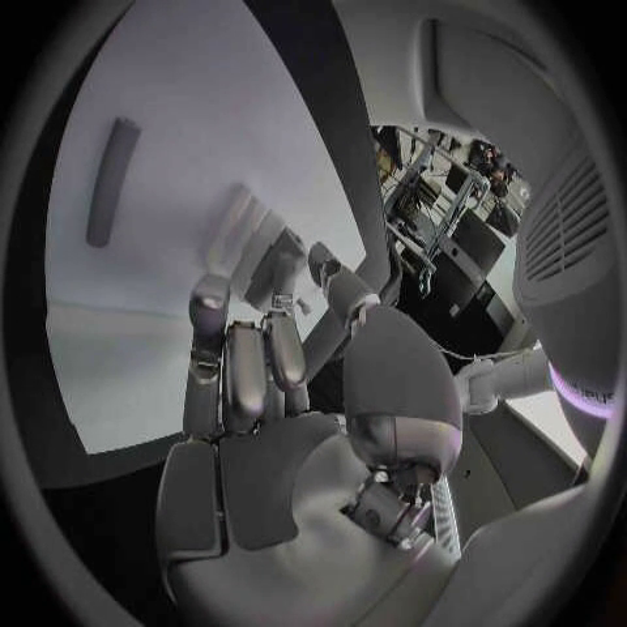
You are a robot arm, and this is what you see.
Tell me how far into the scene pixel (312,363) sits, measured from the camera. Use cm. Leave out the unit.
58.3
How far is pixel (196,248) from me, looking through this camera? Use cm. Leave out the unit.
10.6
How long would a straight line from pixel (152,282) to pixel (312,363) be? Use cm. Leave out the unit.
53.0
